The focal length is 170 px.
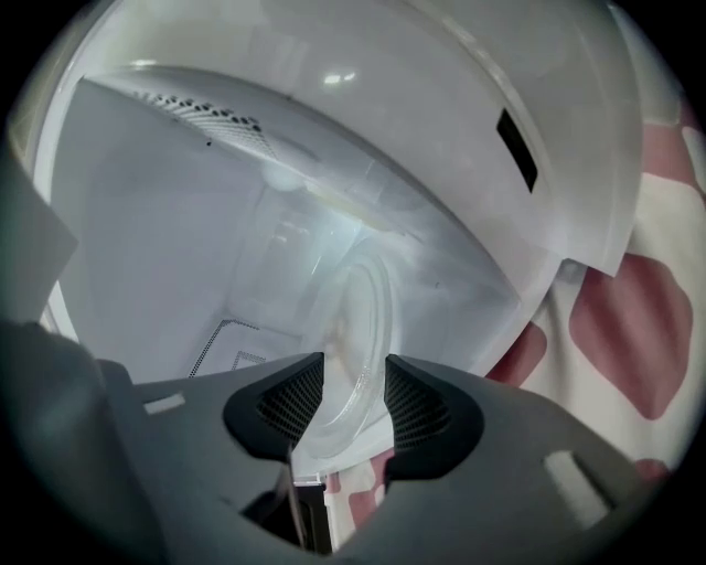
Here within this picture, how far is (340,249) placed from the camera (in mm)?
277

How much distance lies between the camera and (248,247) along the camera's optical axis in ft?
0.805

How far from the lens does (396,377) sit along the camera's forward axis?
3.19 inches

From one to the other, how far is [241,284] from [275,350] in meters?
0.140

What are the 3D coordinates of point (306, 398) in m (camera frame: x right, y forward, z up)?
(-0.026, 0.080, -0.067)

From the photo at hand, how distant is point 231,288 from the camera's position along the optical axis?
26.0 centimetres

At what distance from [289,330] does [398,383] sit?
0.965 ft

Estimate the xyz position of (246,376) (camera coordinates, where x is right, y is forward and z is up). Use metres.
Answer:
(-0.047, 0.061, -0.044)

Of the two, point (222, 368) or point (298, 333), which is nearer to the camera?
point (222, 368)

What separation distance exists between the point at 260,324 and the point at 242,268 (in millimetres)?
120

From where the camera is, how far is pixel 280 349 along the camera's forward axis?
0.986 feet

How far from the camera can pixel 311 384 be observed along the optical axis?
8.6 centimetres

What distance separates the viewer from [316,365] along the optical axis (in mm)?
91

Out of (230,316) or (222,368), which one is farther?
(230,316)

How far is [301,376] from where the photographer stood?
0.076 m
